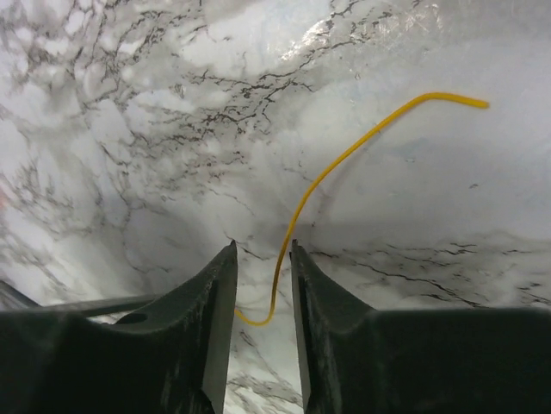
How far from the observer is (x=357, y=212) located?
5.31 inches

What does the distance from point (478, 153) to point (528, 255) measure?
1.45 inches

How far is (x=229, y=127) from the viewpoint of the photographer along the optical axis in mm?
155

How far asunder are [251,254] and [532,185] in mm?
125

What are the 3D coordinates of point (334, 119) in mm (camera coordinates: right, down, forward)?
(21, -33, 125)

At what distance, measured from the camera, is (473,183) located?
107mm

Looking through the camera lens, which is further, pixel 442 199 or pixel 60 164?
pixel 60 164

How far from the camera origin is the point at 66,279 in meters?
0.378

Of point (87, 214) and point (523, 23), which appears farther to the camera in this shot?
point (87, 214)

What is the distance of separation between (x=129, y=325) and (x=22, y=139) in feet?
1.019

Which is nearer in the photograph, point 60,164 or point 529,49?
point 529,49

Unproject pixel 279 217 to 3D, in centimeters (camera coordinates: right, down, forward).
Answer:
(0.1, 0.4, 16.0)

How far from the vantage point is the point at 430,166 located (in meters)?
0.113

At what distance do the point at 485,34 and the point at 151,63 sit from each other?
14.5 cm

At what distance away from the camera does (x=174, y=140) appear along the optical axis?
181 millimetres

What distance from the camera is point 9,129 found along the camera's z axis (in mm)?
304

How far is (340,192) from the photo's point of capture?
136 millimetres
